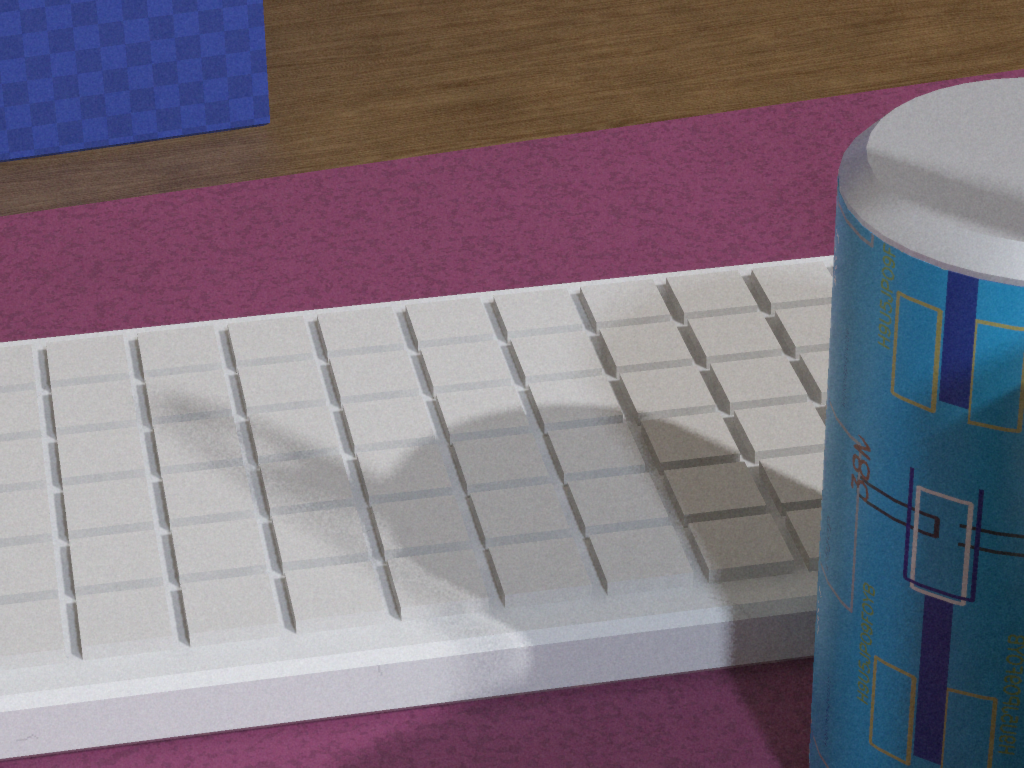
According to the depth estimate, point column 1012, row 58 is 2.650 meters from the camera.
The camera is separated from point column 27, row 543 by 0.545 meters.
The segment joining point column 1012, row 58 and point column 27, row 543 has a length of 2.199 meters.
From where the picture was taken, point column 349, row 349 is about 0.604 meters away.
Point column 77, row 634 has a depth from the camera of 0.522 meters.
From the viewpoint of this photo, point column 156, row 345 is 0.606 meters away.
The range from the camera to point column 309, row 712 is 0.518 meters.
